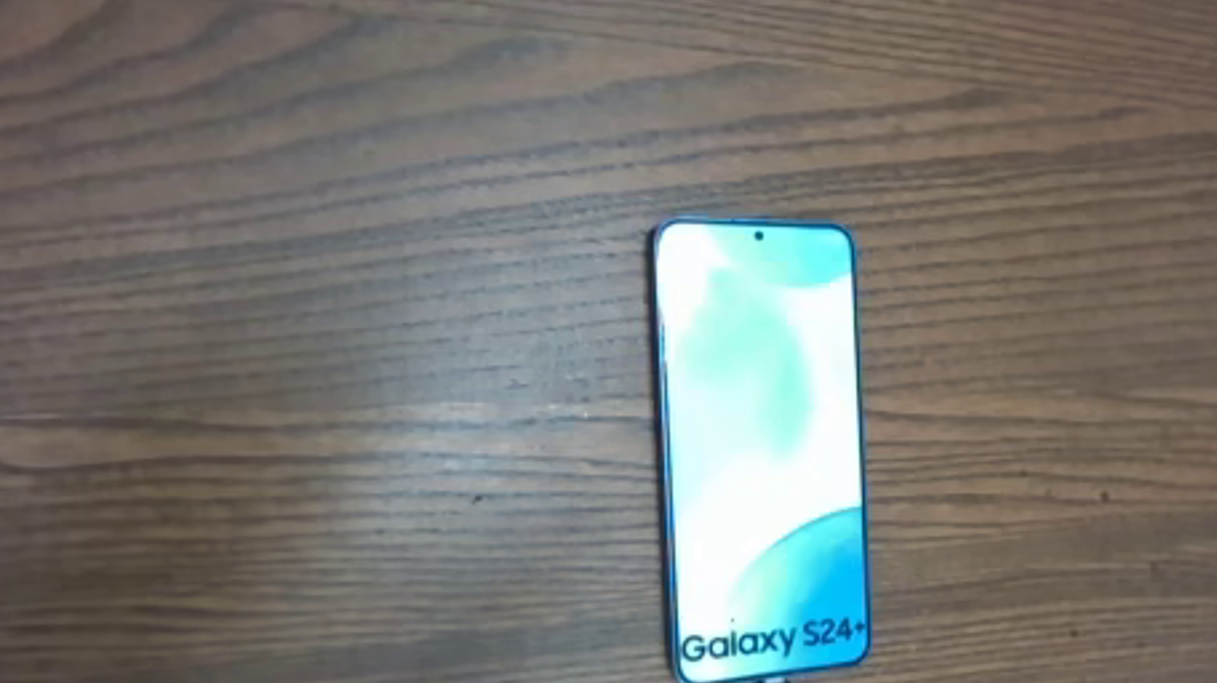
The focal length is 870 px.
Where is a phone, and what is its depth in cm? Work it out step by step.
Position in the image: (761, 449)
Opposite edges: (751, 219), (772, 677)
Apparent span = √((772 - 751)² + (677 - 219)²) = 458 px
Real span ≈ 15.7 cm
Depth = focal length · real span / apparent span = 870 · 15.7 / 458 = 29.8 cm
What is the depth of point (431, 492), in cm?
27.0
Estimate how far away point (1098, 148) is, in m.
0.36
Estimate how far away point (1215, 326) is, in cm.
37.9
